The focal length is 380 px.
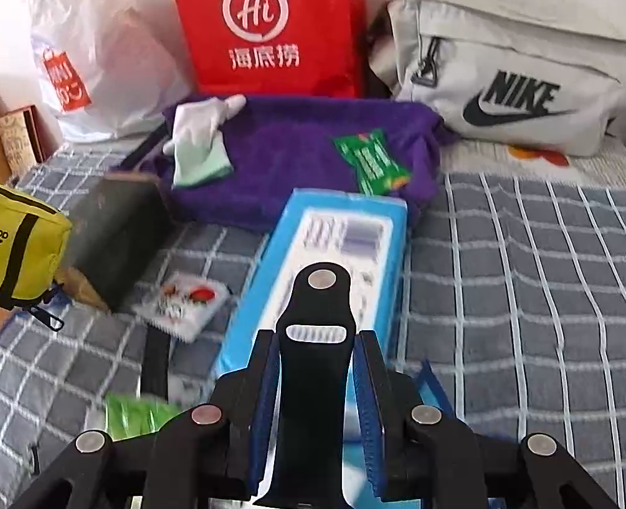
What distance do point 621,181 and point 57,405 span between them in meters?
0.643

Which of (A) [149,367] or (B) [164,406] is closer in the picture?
(B) [164,406]

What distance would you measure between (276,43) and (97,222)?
298 mm

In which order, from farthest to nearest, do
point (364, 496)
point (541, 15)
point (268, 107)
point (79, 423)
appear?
point (268, 107)
point (541, 15)
point (79, 423)
point (364, 496)

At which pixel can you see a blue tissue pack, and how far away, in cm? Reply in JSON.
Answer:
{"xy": [334, 250], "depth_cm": 24.7}

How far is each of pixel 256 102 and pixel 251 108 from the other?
12 millimetres

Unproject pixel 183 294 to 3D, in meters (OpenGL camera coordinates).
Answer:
(-0.105, -0.033, -0.299)

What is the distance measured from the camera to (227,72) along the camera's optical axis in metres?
0.466

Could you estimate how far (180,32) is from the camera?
519mm

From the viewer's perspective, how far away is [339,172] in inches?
15.54

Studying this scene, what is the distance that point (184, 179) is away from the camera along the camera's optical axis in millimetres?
398

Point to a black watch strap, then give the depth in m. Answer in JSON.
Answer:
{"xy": [312, 381], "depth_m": 0.110}

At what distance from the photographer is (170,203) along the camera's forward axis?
0.348 meters

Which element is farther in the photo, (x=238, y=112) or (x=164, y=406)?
(x=238, y=112)

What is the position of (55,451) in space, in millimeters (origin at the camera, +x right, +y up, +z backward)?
(-194, -150, -213)

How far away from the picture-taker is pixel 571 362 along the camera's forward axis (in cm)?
22.5

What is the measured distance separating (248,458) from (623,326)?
1.027 feet

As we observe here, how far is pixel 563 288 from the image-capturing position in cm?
27.0

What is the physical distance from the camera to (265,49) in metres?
0.427
